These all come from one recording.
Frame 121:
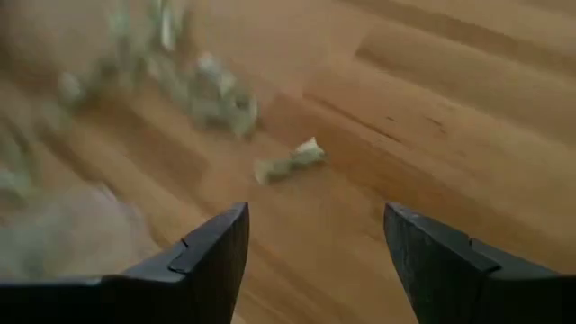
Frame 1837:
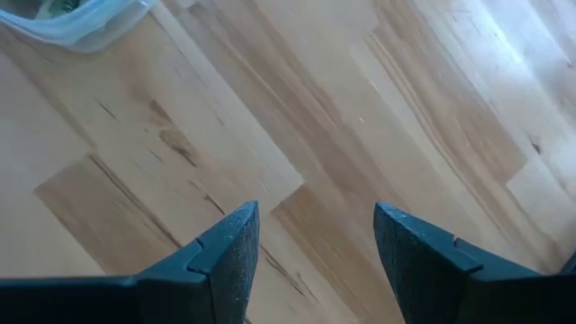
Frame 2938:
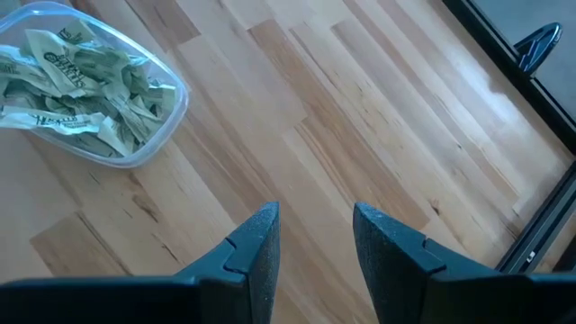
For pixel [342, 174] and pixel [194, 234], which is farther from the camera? Pixel [342, 174].
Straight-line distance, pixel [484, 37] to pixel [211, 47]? 36.4 centimeters.
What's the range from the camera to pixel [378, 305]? 8.4 centimeters.
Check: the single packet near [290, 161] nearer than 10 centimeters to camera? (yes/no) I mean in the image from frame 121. No.
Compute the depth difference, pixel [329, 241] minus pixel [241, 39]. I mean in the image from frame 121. -5.9 centimeters.
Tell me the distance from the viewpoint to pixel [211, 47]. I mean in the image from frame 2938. 30.6 centimeters.
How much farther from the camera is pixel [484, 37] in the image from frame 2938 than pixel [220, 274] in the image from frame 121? 32.2 centimeters.
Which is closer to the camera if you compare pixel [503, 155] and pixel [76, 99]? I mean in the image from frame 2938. Pixel [76, 99].
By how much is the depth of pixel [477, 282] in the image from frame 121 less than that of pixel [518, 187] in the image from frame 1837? 18.5 centimeters.
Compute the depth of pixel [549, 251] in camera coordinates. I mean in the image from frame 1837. 24.6 centimeters.
